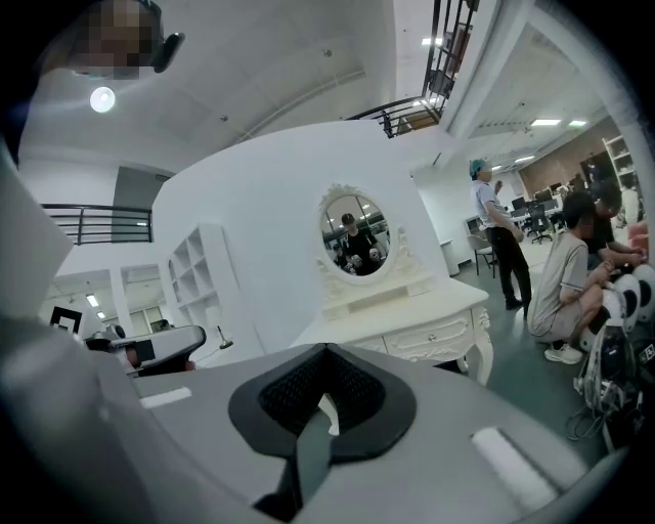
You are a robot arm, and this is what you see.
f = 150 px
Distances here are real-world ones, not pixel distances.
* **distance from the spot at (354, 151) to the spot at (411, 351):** 124cm
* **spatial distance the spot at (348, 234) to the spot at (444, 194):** 326cm
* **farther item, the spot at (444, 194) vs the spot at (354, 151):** the spot at (444, 194)
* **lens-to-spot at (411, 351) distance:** 58cm
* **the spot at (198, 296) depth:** 135cm
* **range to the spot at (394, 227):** 91cm
